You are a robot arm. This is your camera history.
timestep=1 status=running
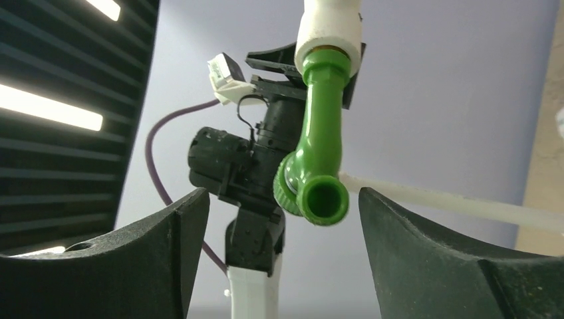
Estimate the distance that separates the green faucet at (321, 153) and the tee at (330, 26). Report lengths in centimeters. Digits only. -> 7.1
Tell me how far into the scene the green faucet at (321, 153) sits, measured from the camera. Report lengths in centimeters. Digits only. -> 13.7
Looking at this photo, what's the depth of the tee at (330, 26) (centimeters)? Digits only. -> 15.4
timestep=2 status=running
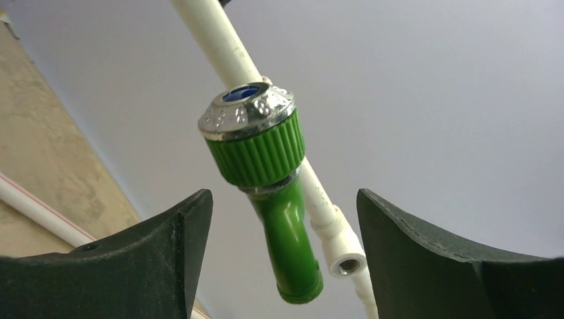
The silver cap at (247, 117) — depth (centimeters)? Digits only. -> 10.0
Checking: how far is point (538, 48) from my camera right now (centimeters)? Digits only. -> 59.9
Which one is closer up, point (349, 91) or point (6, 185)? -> point (6, 185)
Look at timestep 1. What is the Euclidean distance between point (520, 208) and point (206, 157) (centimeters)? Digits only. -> 40.8
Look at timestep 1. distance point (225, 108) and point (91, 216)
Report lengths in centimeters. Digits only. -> 226.4
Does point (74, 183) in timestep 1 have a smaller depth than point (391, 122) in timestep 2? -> no
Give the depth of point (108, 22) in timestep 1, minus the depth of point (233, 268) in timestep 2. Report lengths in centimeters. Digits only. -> 146.6
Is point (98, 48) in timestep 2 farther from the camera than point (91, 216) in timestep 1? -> no
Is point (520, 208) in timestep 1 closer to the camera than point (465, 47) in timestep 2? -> yes
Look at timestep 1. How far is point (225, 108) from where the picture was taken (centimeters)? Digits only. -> 70.3
